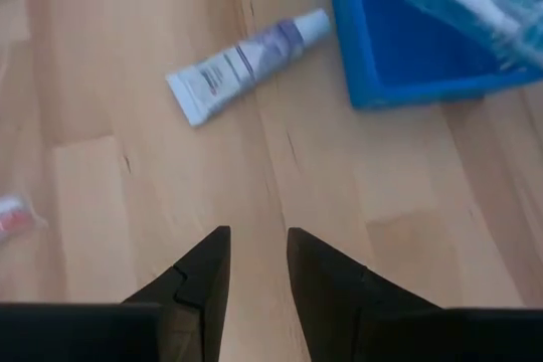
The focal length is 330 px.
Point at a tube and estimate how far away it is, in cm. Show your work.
Position in the image: (213, 80)
Opposite edges: (179, 102), (330, 27)
Size in the image = √((330 − 179)² + (102 − 27)²) = 169 px
Actual size ≈ 10.1 cm
Distance from the camera = focal length × actual size ÷ size in the image = 330 × 10.1 ÷ 169 = 19.7 cm
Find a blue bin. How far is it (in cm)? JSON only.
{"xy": [414, 63], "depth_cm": 20.1}
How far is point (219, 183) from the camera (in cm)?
19.8
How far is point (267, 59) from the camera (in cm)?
18.9
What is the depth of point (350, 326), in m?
0.061
